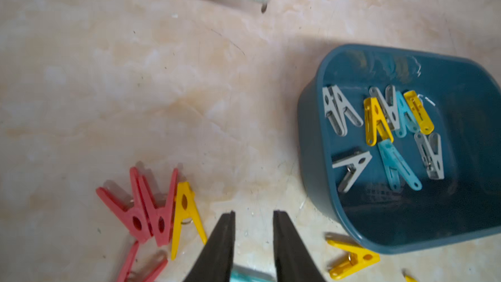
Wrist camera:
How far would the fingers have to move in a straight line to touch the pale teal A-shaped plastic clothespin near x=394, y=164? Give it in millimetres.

202

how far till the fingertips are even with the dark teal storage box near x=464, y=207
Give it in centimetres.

8.3

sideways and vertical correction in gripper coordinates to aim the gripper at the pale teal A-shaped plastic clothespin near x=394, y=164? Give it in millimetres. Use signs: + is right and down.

(162, 56)

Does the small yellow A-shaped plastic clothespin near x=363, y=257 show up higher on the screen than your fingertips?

no

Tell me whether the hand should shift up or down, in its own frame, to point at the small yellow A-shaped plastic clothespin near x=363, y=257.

down

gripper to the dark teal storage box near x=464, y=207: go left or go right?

right

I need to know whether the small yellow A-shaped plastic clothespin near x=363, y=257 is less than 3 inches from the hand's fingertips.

no

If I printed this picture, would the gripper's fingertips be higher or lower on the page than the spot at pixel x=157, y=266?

higher

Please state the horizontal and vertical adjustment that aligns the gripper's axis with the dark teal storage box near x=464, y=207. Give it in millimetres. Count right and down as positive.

(238, 95)

